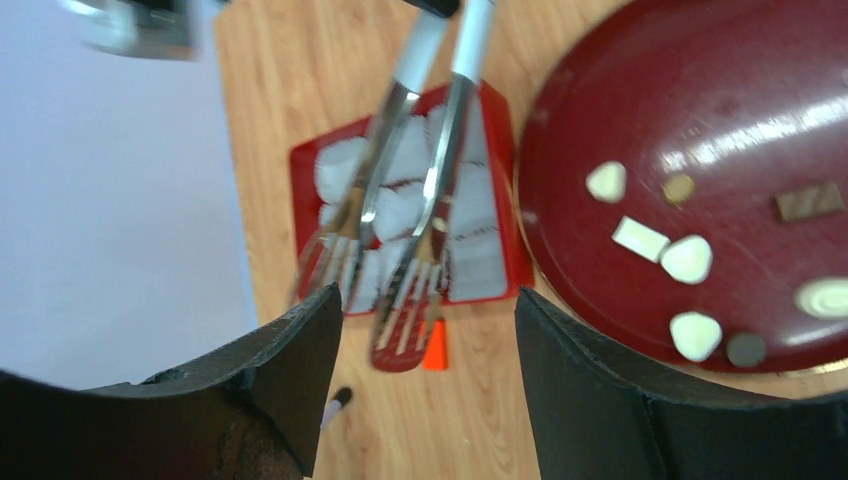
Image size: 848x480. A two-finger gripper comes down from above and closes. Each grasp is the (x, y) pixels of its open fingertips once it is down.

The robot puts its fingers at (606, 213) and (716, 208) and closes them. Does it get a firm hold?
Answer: No

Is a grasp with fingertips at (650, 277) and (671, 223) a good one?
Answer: Yes

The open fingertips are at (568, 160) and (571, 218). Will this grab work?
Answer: No

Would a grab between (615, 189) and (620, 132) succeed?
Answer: No

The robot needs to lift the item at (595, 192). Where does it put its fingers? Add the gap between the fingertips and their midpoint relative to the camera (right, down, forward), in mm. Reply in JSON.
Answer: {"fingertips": [[585, 206], [630, 155]], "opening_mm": 54, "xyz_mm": [149, -53, 366]}

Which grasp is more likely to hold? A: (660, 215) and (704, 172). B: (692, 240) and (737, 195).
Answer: A

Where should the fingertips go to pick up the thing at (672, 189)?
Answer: [[657, 178], [701, 205]]

